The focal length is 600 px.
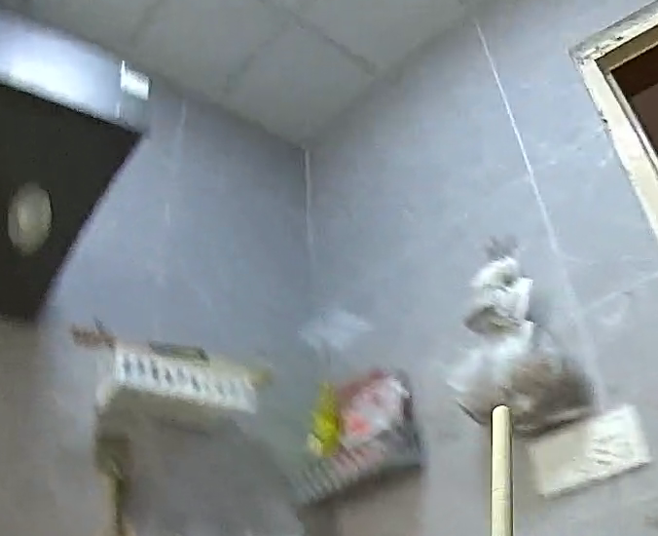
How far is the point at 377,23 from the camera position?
138.8cm

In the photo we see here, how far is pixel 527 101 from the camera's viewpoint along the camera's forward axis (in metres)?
1.098

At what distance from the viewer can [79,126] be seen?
24.63 inches

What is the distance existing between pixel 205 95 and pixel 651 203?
112.9 centimetres

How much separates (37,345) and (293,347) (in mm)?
561

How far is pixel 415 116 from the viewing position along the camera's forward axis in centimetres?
134.8

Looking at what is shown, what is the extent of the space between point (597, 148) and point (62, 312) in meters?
0.938

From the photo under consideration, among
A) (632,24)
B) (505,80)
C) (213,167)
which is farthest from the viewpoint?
(213,167)

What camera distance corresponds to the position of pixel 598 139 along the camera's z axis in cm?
94.0

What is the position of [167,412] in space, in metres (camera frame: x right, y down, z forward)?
(-0.271, 0.219, 0.942)

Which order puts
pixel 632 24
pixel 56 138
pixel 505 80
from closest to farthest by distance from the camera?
pixel 56 138, pixel 632 24, pixel 505 80

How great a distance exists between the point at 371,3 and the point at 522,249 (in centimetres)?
75.0

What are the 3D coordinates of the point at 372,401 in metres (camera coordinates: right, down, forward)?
(0.075, 0.231, 1.028)

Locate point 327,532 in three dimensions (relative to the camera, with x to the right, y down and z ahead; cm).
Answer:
(-1.7, 49.2, 105.9)

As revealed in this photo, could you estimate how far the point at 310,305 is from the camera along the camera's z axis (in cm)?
138.2

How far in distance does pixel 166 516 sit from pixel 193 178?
74.4 centimetres

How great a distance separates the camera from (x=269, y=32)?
1.389m

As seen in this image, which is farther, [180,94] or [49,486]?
[180,94]

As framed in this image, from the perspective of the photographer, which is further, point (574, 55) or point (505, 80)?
point (505, 80)

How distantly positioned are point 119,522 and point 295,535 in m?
0.346

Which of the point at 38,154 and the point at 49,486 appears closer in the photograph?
the point at 38,154

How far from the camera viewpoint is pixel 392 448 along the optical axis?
3.081 ft

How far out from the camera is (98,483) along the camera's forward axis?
33.27 inches
